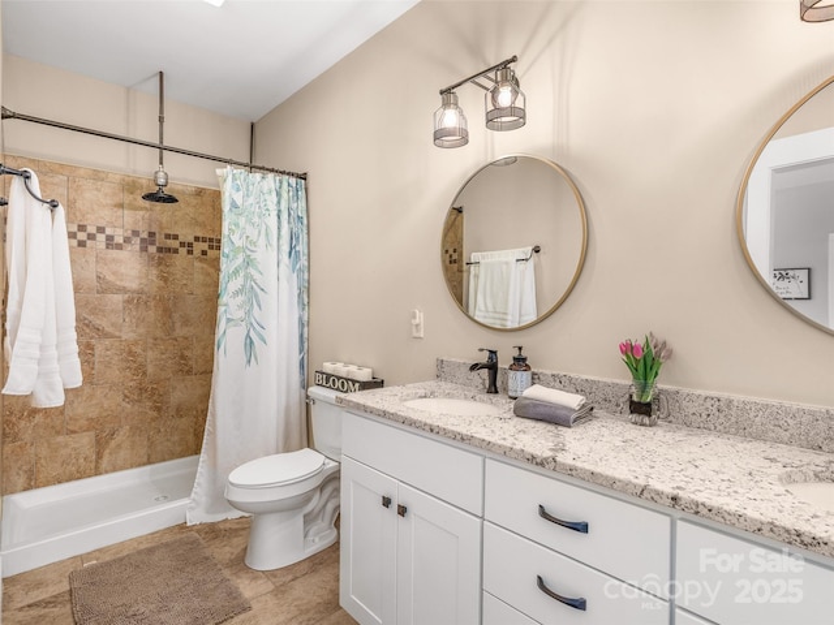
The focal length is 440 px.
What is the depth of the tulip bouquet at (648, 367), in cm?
128.9
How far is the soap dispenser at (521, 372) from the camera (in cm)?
161.6
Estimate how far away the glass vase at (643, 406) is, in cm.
127.5
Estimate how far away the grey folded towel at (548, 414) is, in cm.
129.1
